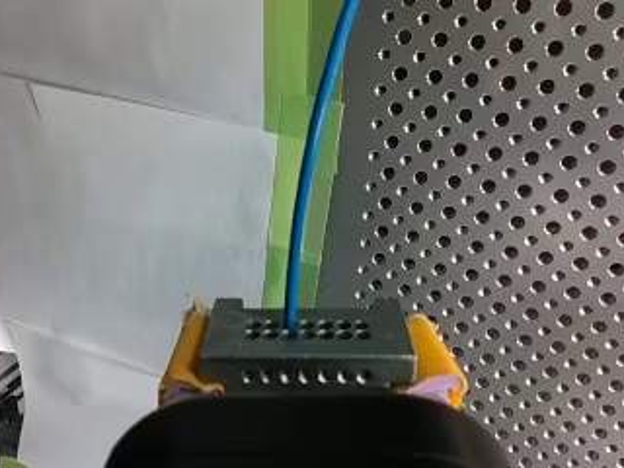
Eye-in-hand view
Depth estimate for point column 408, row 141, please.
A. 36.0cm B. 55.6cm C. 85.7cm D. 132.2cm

A

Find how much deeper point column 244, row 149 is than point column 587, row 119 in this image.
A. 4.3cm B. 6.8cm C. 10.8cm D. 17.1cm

B

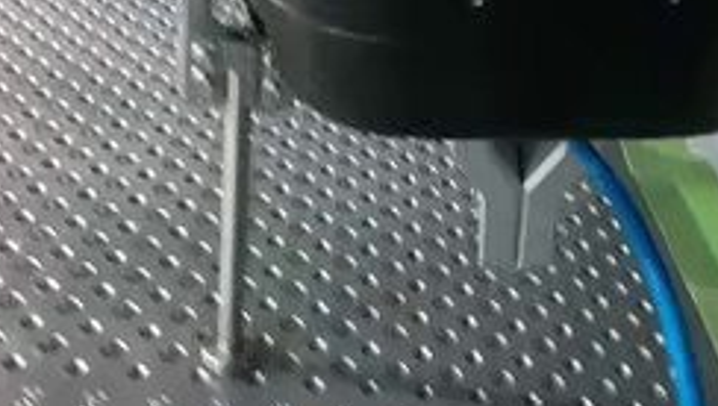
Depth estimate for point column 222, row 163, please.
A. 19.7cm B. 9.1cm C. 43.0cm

C

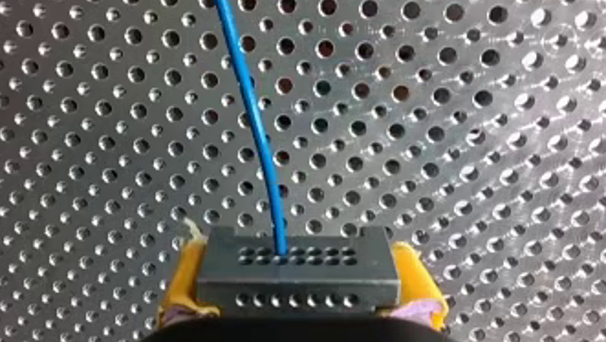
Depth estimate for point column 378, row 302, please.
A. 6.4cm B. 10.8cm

B

